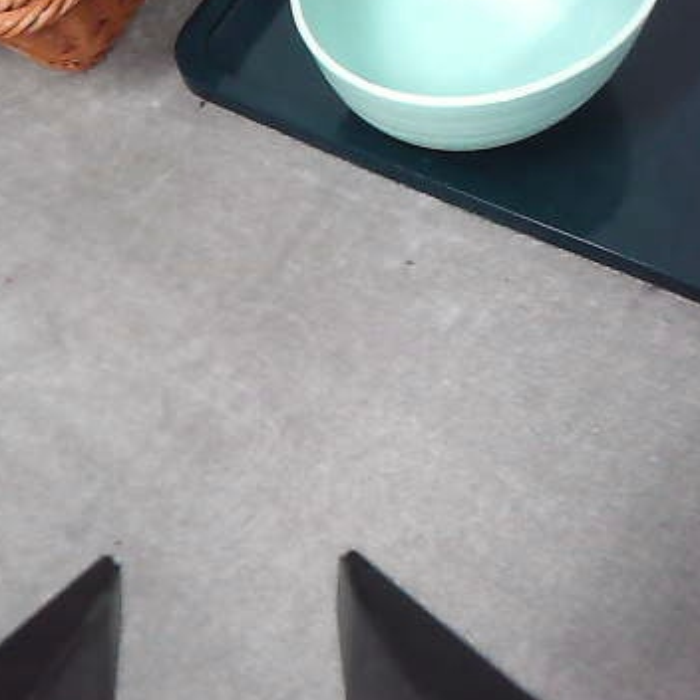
After a top-bottom mirror of this image, would the part of the dark tray at (697, 177) sit in the left or right half? Return JSON. -> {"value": "right"}
If this photo were cut into a left photo and a right photo, which one, left or right, would the bowl at (462, 18) mostly fit into? Return JSON. -> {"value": "right"}
